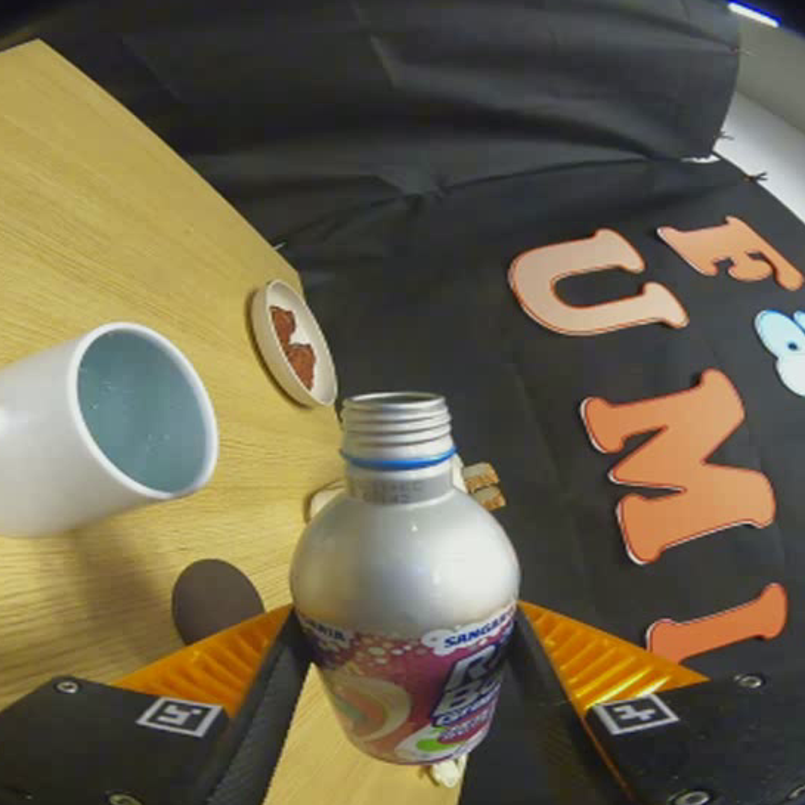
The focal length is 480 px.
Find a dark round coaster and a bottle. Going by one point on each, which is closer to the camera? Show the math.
Dark round coaster: at (214, 594), depth ~ 31.0 cm
Bottle: at (405, 567), depth ~ 10.8 cm
Comparison: 10.8 < 31.0
Answer: bottle
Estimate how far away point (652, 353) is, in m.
0.750
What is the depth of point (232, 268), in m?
0.492
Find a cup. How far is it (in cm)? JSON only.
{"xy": [70, 434], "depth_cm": 10.9}
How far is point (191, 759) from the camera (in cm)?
5.7
